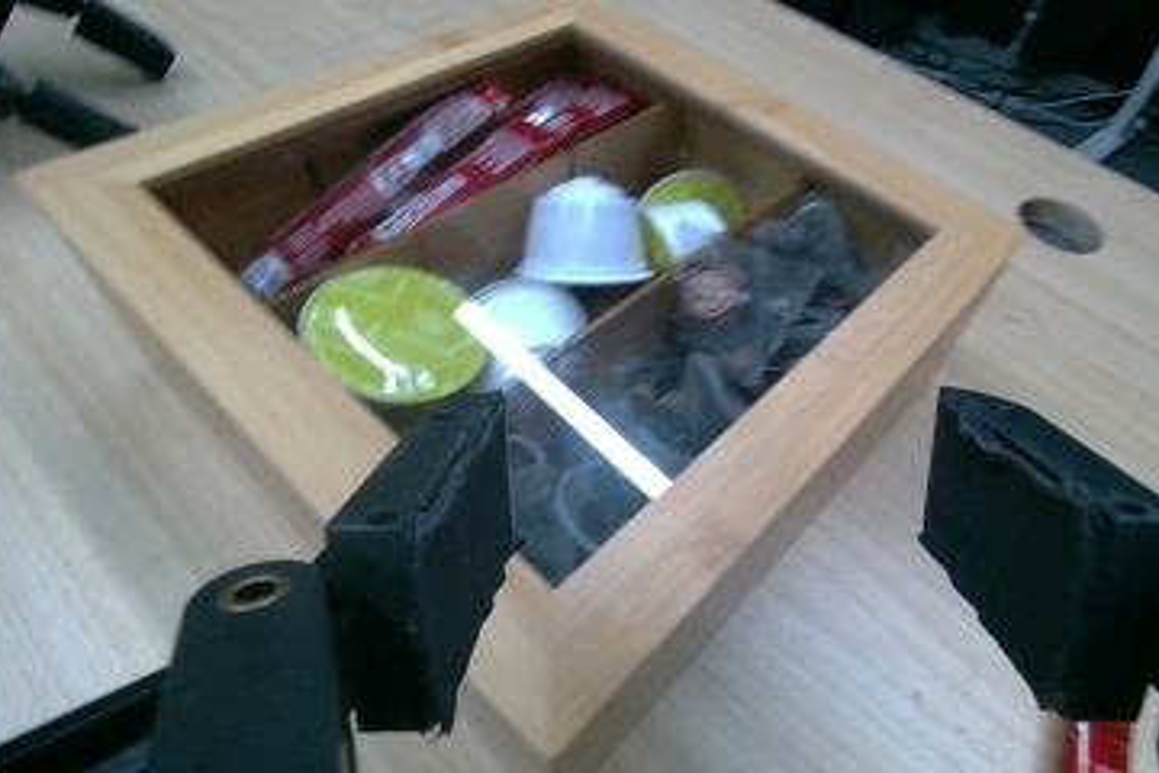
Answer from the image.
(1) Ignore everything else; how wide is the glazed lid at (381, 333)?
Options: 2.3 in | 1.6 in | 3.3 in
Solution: 1.6 in
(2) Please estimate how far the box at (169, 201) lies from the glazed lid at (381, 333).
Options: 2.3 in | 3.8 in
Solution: 3.8 in
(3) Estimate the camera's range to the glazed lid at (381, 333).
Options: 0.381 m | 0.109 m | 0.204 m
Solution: 0.204 m
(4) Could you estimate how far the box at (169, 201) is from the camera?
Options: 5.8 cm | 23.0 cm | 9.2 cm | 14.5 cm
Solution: 23.0 cm
